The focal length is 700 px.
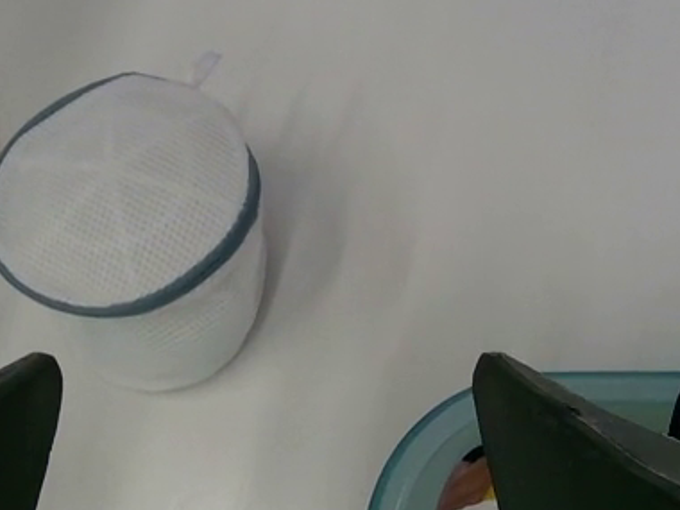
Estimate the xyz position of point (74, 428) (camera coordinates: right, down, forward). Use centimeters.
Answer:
(-18.8, 12.3, 47.9)

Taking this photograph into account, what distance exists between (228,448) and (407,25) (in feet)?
1.10

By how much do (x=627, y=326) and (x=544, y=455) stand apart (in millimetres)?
303

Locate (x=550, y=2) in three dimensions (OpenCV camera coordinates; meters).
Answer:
(0.146, -0.176, 0.505)

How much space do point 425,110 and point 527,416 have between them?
0.40m

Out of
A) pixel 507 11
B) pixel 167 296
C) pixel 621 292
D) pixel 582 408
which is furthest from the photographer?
pixel 507 11

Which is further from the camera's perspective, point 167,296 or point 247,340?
point 247,340

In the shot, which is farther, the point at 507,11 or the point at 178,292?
the point at 507,11

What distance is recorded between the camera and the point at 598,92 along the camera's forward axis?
1.515 feet

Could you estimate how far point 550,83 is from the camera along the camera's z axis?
0.48m

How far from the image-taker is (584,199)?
43.2 centimetres

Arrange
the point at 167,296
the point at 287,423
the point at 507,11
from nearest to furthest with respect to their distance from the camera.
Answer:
the point at 167,296 → the point at 287,423 → the point at 507,11

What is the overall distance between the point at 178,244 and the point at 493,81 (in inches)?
9.96

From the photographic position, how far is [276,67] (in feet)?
1.86

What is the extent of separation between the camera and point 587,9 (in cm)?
49.2

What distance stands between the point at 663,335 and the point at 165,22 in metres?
0.49

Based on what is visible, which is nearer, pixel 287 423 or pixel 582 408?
pixel 582 408

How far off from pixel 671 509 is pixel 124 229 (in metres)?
0.33

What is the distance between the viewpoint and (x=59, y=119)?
413mm

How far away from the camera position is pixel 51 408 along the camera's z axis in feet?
0.45

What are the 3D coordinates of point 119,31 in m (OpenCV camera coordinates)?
(-0.212, -0.215, 0.661)

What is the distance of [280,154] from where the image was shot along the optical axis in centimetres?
52.6

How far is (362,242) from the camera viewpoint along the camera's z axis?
0.47m
